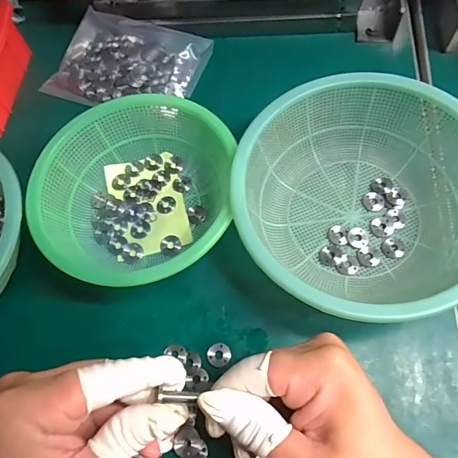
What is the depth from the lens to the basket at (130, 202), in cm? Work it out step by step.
Edge pixels: (25, 192), (229, 192)
Real size across the line of sight ≈ 16.7 cm
Apparent size = 229 - 25 = 204 px
Focal length ≈ 390 px
Distance from the camera = focal length × real size / apparent size = 390 × 16.7 / 204 = 31.9 cm
